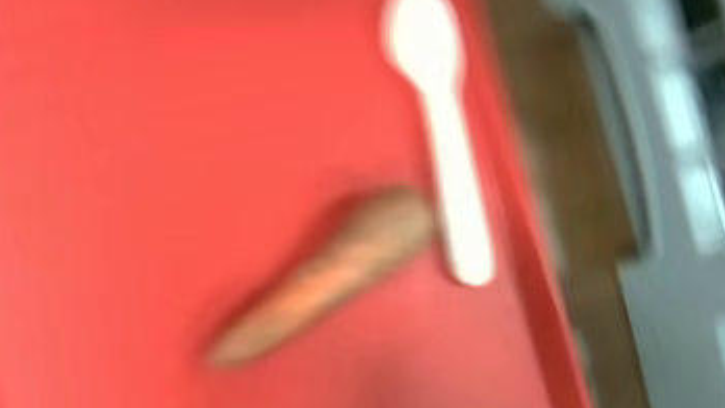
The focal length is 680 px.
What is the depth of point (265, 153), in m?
0.330
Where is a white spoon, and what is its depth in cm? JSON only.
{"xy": [419, 28], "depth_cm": 35.0}
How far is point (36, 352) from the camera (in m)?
0.291
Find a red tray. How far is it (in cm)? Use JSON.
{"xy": [128, 94], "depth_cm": 31.1}
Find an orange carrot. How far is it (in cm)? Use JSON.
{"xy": [384, 236], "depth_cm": 31.5}
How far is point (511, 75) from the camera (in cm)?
38.2
